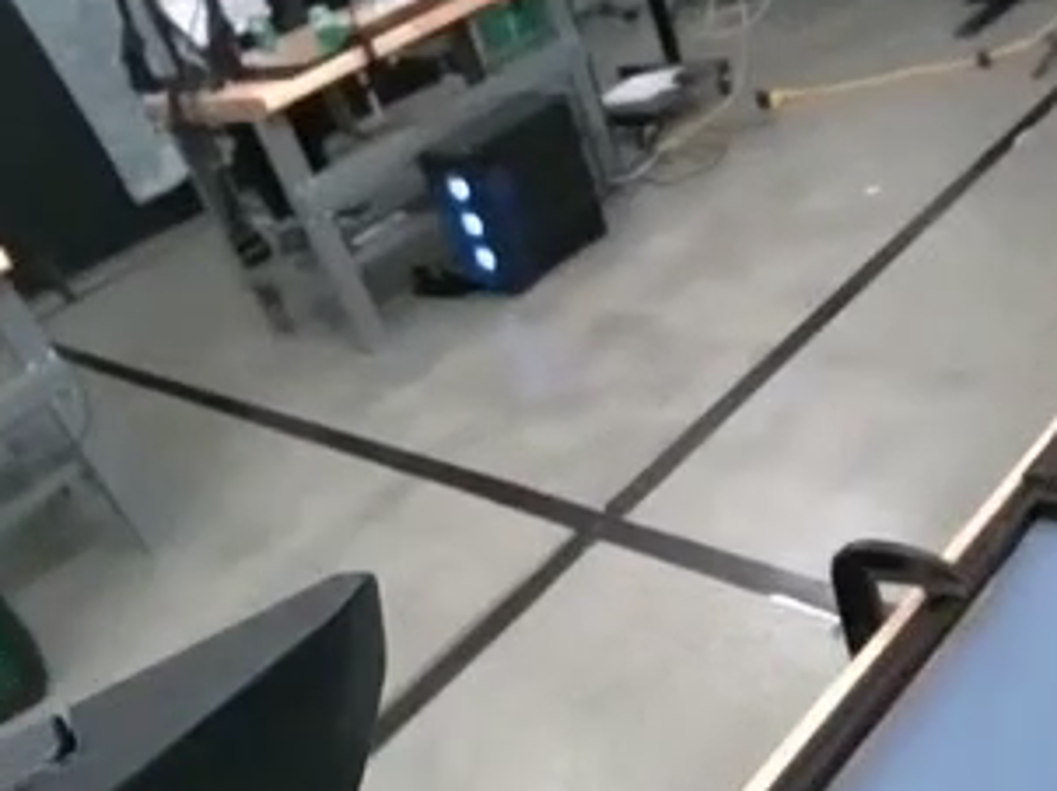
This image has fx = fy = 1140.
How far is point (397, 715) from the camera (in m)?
2.12
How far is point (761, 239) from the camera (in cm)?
339.2
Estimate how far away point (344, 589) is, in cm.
10.0
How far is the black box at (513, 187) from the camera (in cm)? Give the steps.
True span ~ 50.7 cm
Edge pixels: (488, 116), (545, 273)
Span in pixels = sqrt((545 - 488)**2 + (273 - 116)**2) = 167 px
Depth = focal length * true span / span in pixels = 1140 * 50.7 / 167 = 346.1 cm
